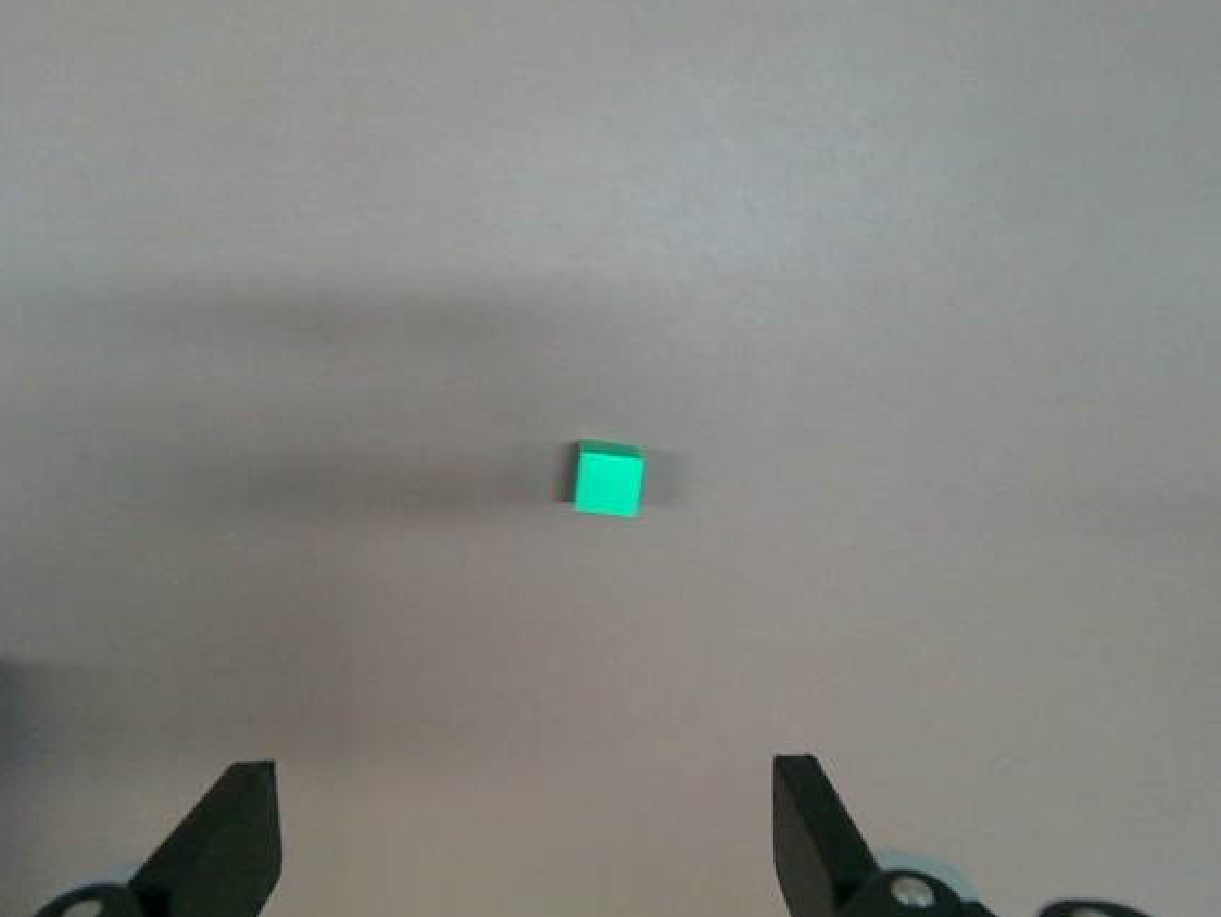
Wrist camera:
What distance separates the green cube from the camera in cm? Format: JSON
=> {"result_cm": 48.1}
Check whether the width of the green cube is under 6 cm. Format: JSON
=> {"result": true}
